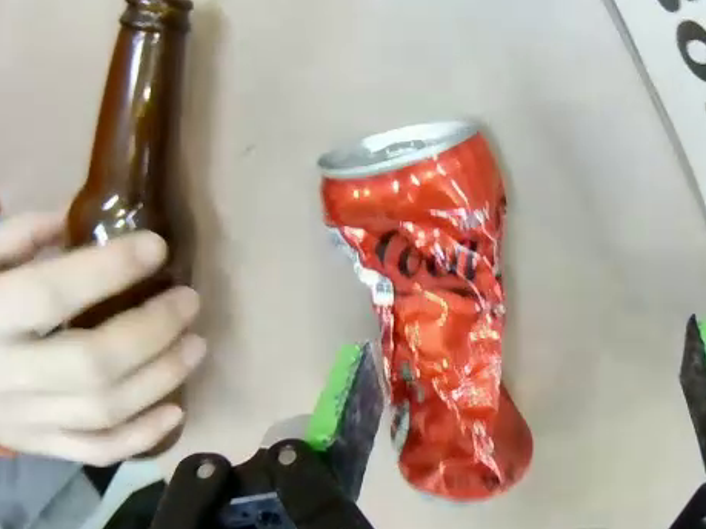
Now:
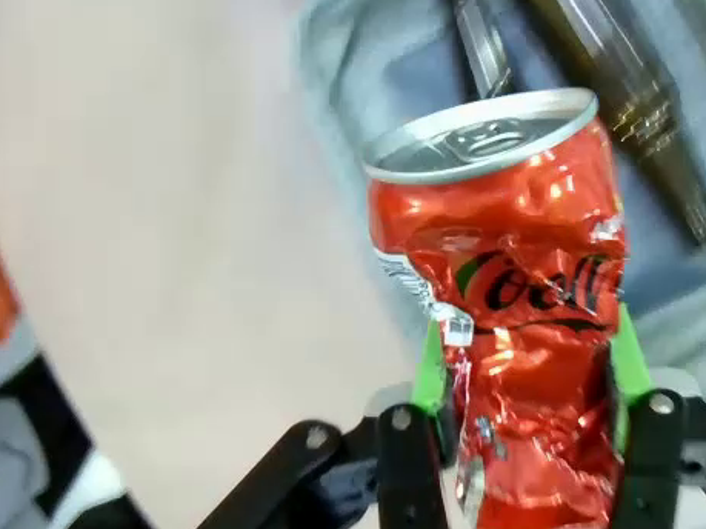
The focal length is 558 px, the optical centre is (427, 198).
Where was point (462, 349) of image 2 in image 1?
moved
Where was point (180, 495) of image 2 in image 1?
hidden
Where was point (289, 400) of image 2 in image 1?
hidden
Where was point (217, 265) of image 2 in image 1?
[353, 114]
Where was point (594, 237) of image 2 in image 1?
moved
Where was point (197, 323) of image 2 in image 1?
[312, 231]
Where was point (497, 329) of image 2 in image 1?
moved
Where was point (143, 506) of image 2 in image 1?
hidden
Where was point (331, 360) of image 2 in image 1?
[573, 284]
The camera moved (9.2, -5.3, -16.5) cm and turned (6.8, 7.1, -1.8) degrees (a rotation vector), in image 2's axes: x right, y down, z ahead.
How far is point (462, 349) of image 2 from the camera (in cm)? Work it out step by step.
In image 1: it moved, so can't triangulate
Depth by eye ≈ 11.5 cm
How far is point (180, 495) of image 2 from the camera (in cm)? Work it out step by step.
In image 1: hidden, so can't triangulate
Depth by eye ≈ 39.0 cm
